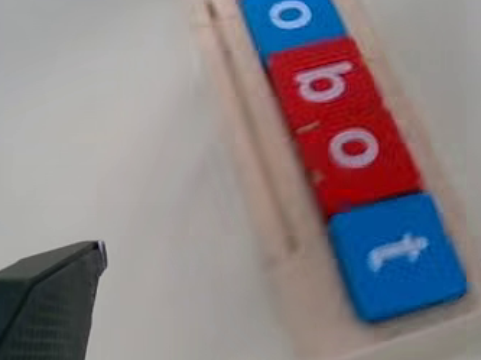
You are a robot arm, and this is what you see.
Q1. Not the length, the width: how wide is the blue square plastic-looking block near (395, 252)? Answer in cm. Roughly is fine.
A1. 3 centimeters.

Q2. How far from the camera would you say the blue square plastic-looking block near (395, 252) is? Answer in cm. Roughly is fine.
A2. 13 centimeters.

